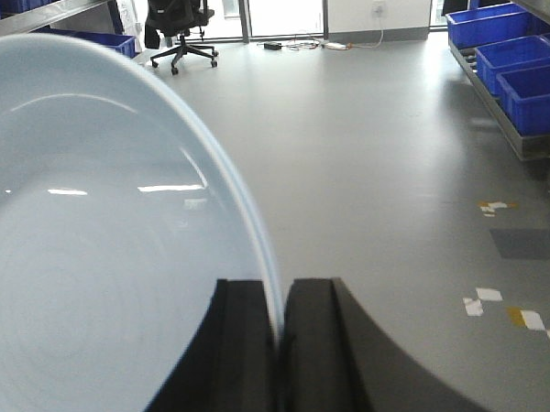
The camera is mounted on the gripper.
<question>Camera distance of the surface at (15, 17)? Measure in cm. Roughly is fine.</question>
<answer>226 centimetres</answer>
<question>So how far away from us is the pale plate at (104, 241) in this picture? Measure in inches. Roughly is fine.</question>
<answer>6 inches</answer>
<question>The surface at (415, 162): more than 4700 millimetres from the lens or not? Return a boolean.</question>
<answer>false</answer>
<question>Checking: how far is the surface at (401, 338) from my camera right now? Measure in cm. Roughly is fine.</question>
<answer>133 centimetres</answer>
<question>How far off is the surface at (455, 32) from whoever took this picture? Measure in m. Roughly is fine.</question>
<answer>3.07 metres</answer>
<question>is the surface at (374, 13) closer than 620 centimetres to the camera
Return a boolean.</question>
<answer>true</answer>
